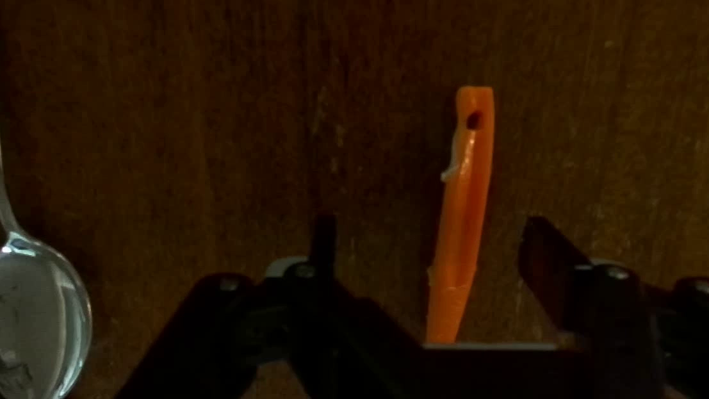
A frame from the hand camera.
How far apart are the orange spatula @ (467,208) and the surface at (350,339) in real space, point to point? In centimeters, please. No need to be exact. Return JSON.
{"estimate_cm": 10}
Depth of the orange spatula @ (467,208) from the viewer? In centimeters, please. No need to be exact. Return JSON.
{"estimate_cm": 17}
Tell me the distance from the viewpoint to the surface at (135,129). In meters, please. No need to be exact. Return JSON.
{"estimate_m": 0.17}
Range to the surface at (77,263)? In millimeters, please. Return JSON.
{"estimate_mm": 182}
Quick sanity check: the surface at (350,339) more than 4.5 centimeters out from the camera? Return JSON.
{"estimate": true}
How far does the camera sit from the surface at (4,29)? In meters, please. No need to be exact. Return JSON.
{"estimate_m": 0.16}
